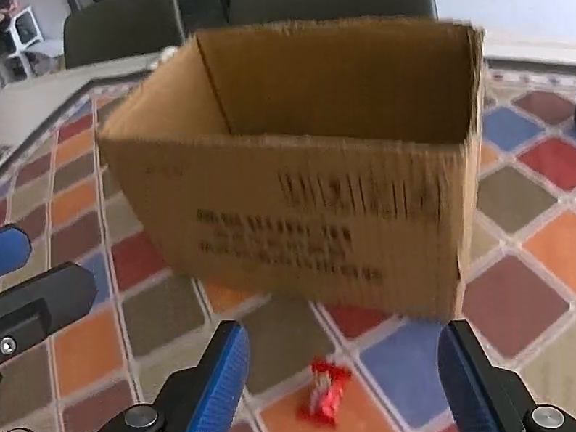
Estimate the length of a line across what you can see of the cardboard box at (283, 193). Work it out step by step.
Actual span ≈ 19.9 cm
Opposite edges: (271, 290), (305, 23)
Apparent span = √((305 - 271)² + (290 - 23)²) = 269 px
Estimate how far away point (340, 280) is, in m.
0.282
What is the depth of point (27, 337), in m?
0.100
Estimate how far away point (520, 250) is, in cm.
32.4
